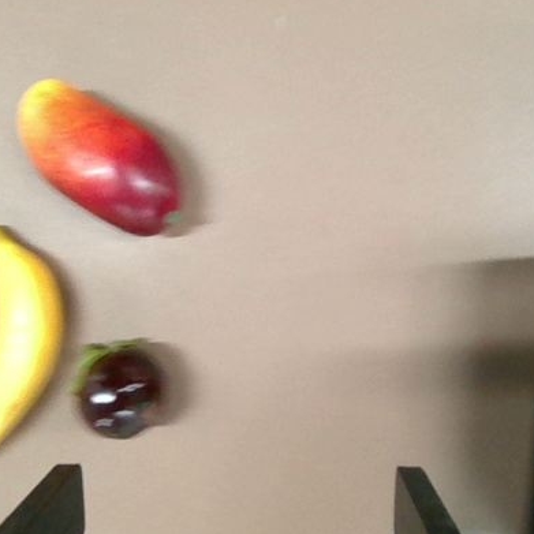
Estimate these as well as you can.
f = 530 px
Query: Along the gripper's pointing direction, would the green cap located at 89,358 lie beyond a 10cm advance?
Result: yes
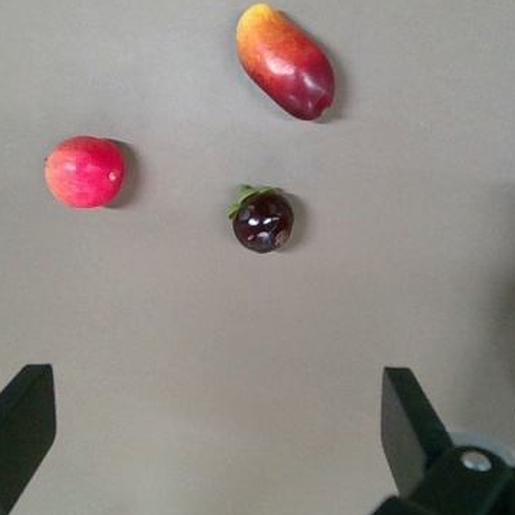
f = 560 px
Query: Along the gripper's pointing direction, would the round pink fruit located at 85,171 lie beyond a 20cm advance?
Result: yes
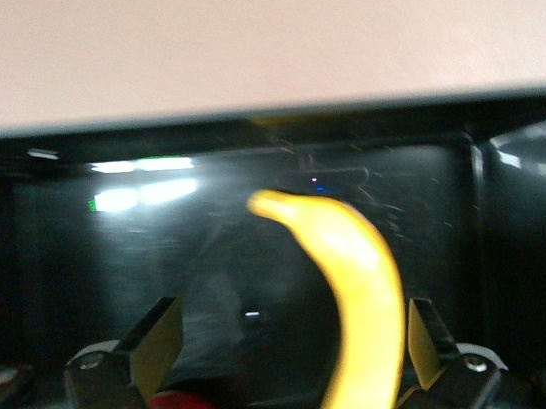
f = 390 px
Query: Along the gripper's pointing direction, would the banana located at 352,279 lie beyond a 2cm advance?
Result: yes
